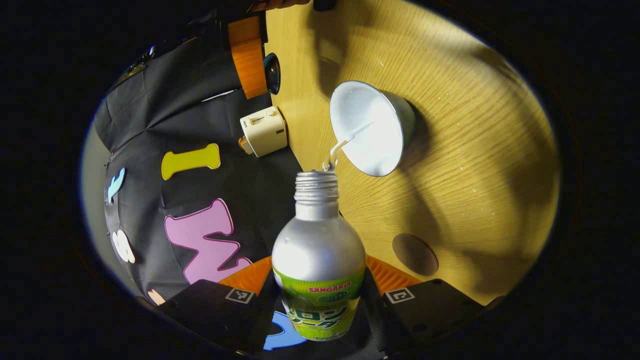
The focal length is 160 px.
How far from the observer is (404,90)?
106 mm

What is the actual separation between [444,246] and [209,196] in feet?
2.27

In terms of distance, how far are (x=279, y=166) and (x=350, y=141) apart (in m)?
0.58

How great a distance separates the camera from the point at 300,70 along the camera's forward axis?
0.25m

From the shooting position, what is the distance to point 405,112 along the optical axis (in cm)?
9.2

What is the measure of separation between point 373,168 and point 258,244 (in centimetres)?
51.3

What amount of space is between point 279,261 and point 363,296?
0.06 meters

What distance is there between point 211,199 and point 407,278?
640mm

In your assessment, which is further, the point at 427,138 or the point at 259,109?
the point at 259,109

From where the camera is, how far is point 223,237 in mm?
457

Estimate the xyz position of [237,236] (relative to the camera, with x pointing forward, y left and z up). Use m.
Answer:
(0.479, 0.284, -0.214)

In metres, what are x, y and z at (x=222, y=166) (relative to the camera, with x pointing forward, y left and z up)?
(0.598, 0.414, 0.077)

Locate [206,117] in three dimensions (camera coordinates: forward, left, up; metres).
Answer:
(0.598, 0.571, 0.375)

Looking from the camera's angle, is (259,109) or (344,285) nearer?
(344,285)

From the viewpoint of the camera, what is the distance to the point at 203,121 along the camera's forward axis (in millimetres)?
605

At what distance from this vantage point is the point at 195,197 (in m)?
0.49

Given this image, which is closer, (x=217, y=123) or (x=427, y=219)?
(x=427, y=219)

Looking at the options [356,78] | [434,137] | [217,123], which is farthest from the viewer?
[217,123]

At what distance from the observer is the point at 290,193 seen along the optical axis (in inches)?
25.21

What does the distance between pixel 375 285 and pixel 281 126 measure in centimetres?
63.5

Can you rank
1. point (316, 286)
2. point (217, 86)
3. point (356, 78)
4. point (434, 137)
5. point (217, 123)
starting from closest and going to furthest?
point (316, 286) < point (434, 137) < point (356, 78) < point (217, 86) < point (217, 123)

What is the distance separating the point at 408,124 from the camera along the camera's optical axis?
96 mm

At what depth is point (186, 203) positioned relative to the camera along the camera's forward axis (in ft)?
1.52
